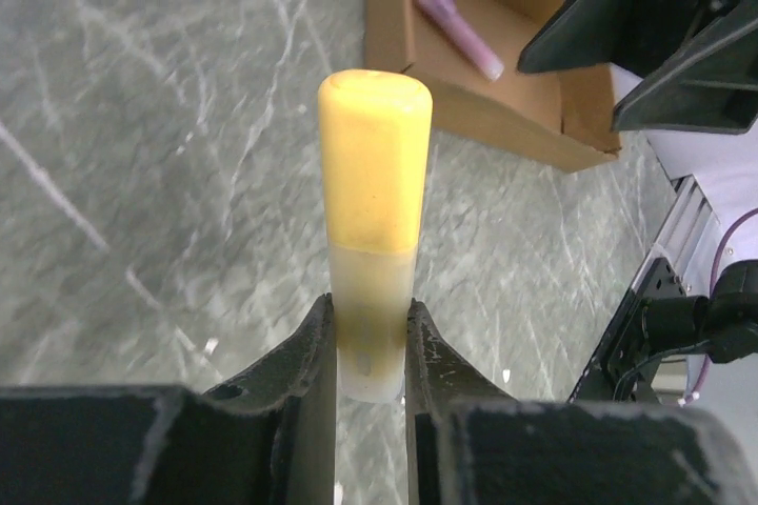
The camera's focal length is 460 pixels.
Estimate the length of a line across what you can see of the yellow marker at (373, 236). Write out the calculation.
Real size ≈ 2.3 cm
Edges: (327, 236), (418, 236)
Apparent size = 418 - 327 = 91 px
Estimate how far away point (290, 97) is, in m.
0.33
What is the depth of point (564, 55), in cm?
26.8
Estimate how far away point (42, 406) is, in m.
0.03
